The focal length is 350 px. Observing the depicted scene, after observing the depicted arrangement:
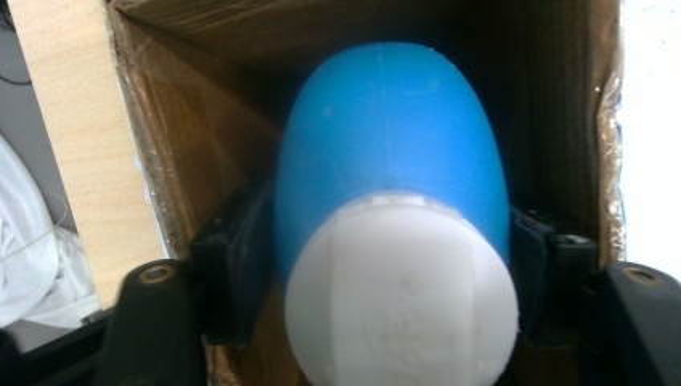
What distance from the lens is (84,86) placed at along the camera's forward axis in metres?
0.27

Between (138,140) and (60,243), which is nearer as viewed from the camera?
(138,140)

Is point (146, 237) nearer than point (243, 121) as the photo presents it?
No

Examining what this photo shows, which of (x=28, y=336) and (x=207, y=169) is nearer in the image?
(x=207, y=169)

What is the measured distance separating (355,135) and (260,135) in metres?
0.08

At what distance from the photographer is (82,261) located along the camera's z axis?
3.341ft

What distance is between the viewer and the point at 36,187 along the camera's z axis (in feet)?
3.33

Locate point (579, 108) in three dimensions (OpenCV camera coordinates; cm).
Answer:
(5.0, -1.8, 7.2)

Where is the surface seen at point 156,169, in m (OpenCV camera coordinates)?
(-0.043, -0.005, 0.080)

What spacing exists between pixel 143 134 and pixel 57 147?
0.28m

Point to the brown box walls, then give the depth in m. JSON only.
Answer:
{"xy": [193, 161], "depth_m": 0.092}

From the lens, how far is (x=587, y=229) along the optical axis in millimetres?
65

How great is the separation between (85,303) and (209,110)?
1234 millimetres

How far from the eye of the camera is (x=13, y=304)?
1.03 metres

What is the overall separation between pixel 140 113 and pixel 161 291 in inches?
1.60

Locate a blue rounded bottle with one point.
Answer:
(394, 145)

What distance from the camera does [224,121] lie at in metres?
0.11

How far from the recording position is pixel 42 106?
27.8 cm

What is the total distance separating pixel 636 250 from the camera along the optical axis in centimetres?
22.6
